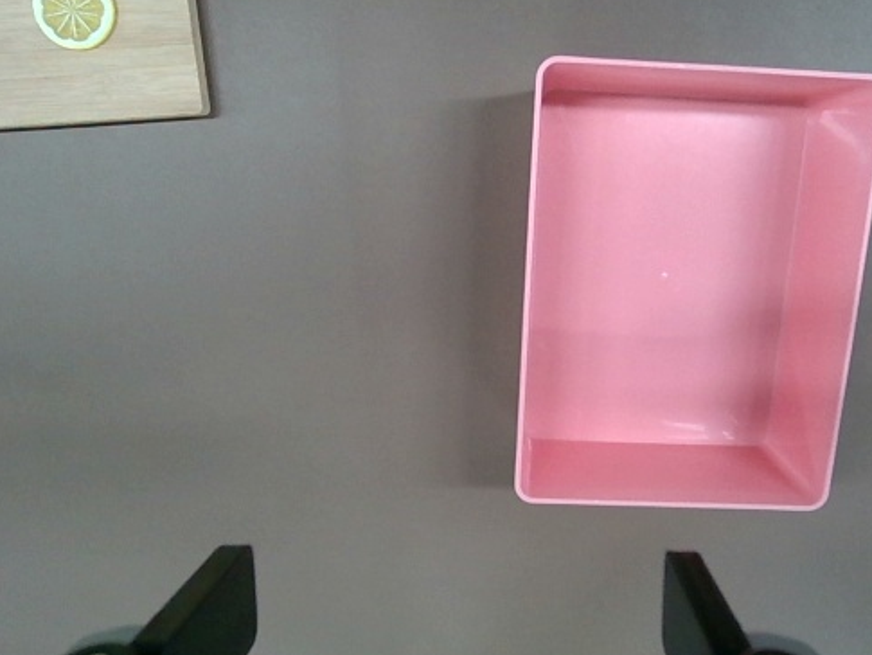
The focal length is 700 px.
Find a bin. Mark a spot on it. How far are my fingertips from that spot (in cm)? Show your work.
Where the fingertips would meet: pixel (465, 564), depth ≈ 16.4 cm
Bin: pixel (831, 290), depth ≈ 52.1 cm
Forward = object depth − fingertip depth = 52.1 − 16.4 = 35.7 cm
Right of the fingertips ≈ 25.1 cm
Down from the fingertips ≈ -7.5 cm
Distance = √(forward² + right² + down²) = √(35.7² + 25.1² + (-7.5)²) = 44.3 cm
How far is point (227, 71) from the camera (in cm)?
54.6
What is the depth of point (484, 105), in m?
0.556
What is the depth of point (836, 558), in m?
0.648
